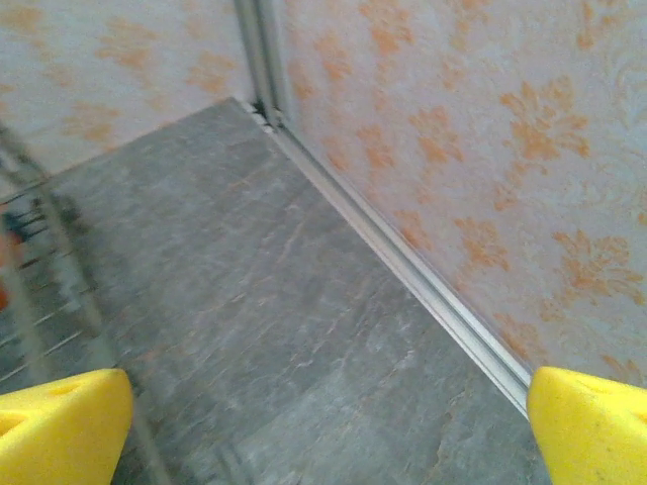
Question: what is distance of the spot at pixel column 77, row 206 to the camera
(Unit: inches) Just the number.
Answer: 16.1

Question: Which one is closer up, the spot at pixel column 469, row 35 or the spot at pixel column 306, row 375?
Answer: spot at pixel column 469, row 35

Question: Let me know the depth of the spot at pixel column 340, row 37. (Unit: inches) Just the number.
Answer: 13.6

